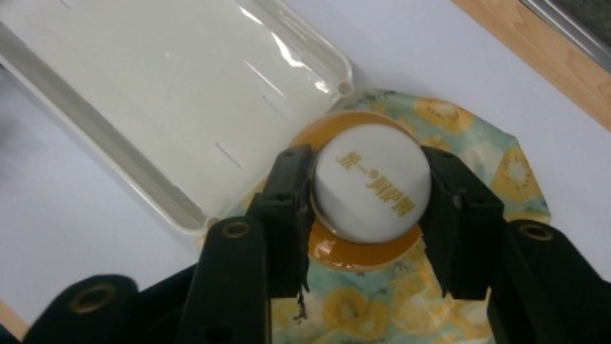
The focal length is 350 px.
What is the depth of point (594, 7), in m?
1.100
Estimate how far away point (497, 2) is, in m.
0.400
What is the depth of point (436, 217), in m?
0.089
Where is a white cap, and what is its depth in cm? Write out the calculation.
Position in the image: (371, 185)
Endpoints: (372, 125), (372, 242)
Span in the image = 242 - 125 = 117 px
Actual span ≈ 3.2 cm
Depth = focal length · actual span / span in the image = 350 · 3.2 / 117 = 9.6 cm
